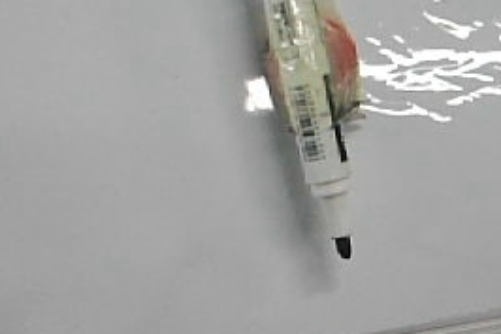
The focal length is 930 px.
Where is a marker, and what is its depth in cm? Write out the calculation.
Position in the image: (292, 17)
Opposite edges: (271, 41), (320, 30)
Span in the image = √((320 − 271)² + (41 − 30)²) = 50 px
Physical span ≈ 1.5 cm
Depth = focal length × physical span ÷ span in the image = 930 × 1.5 ÷ 50 = 27.9 cm
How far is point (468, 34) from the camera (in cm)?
31.0
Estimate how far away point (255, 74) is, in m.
0.302
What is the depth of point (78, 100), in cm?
29.4
